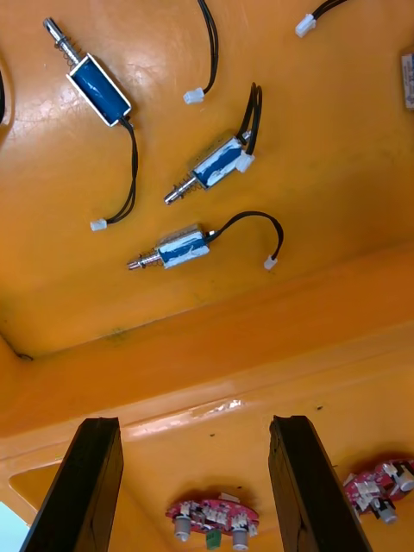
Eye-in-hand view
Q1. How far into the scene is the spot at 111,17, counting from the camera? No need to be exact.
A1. 6 inches

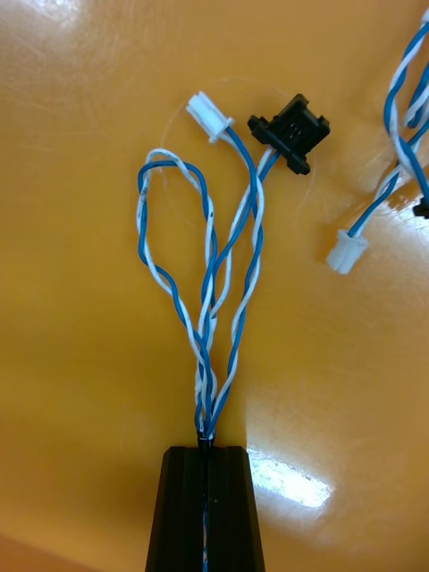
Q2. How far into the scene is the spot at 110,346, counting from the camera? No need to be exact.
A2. 3 inches

